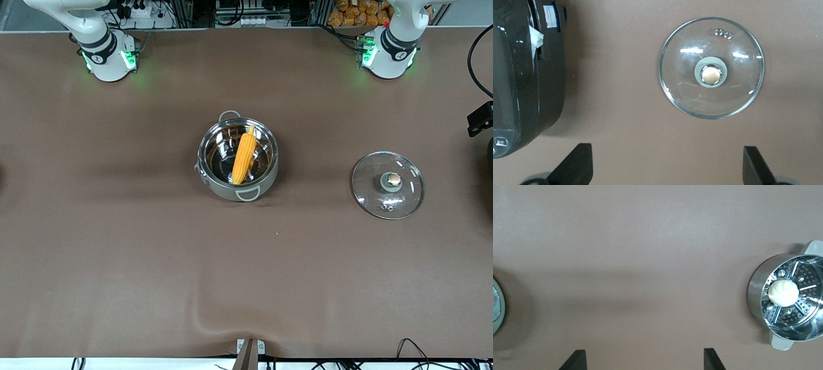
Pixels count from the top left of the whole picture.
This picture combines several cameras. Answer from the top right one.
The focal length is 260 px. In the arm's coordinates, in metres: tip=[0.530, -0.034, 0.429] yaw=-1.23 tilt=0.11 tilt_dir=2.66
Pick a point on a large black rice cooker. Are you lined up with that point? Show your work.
Large black rice cooker: pixel (510, 53)
Going straight down, the gripper lands at: (694, 59)
Offset right in the picture ≈ -0.306 m
Offset up in the picture ≈ 0.040 m
Picture right, in the arm's axes = (cos(yaw), sin(yaw)) = (cos(-1.23), sin(-1.23)) = (0.334, -0.942)
Picture up, in the arm's axes = (-sin(yaw), cos(yaw)) = (0.942, 0.334)
Move = offset right · picture right + offset up · picture up = -0.306 · (0.334, -0.942) + 0.040 · (0.942, 0.334) = (-0.065, 0.302) m
New position = tip + move = (0.530, -0.034) + (-0.065, 0.302) = (0.465, 0.268) m
Distance to move = √((-0.065)² + 0.302²) = 0.309 m
Lined up (within 0.02 m)? 0.309 ≥ 0.02, so no
